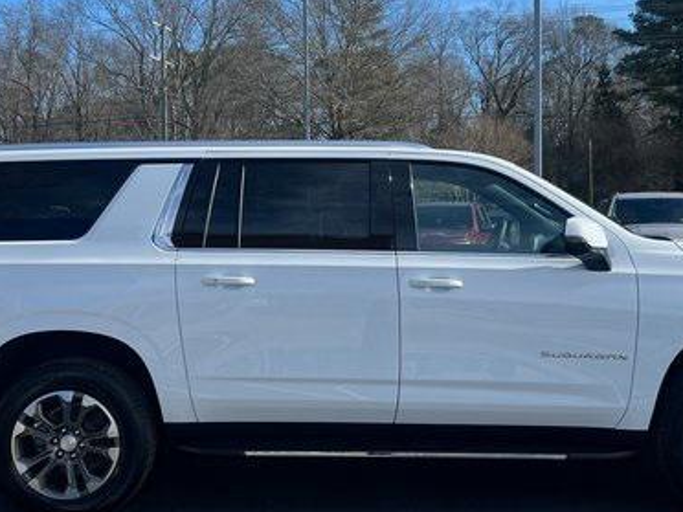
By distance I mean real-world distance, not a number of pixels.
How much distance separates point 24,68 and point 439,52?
26.6 m

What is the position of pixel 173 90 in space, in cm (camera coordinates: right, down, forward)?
(-991, -976, 5822)

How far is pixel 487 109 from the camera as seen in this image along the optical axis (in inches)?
2680

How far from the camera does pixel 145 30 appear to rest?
58.5 m

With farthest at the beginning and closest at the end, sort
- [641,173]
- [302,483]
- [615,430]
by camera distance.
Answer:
[641,173] > [302,483] > [615,430]

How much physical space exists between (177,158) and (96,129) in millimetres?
58476

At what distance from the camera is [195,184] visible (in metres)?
5.30

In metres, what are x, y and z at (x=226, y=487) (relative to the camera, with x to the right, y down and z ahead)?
(-0.69, 1.39, 6.00)

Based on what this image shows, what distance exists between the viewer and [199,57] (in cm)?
5749

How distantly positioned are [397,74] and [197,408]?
44.5 metres

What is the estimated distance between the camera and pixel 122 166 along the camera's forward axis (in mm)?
5354

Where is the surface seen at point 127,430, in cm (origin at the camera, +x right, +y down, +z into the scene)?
(-112, 91, 520)

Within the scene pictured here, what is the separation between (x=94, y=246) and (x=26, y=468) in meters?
1.22

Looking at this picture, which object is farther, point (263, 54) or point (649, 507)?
point (263, 54)

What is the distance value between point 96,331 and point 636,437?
9.35 feet

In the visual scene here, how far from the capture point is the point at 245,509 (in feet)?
18.2

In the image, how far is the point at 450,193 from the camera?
5300mm

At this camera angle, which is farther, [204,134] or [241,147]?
[204,134]

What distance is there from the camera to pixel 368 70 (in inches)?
1882

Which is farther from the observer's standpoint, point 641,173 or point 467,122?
point 641,173

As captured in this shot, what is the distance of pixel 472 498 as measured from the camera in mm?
5653

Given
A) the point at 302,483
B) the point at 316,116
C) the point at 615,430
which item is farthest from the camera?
the point at 316,116

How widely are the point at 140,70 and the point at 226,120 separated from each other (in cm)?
997
